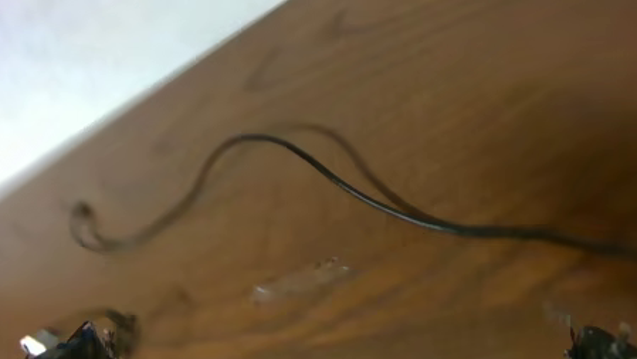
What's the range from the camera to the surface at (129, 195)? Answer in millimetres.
501 mm
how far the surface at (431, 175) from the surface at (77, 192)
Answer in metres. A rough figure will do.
0.48 m
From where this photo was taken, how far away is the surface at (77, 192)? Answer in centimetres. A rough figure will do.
58 cm
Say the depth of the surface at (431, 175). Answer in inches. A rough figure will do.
11 in
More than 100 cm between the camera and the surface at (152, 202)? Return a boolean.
false
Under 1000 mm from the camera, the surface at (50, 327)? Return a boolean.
true
